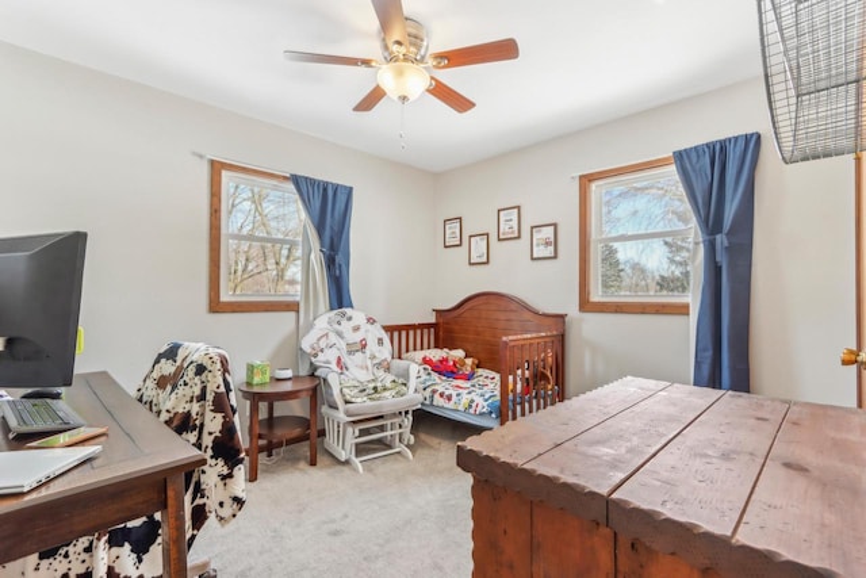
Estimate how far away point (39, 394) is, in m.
1.49
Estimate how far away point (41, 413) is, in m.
1.19
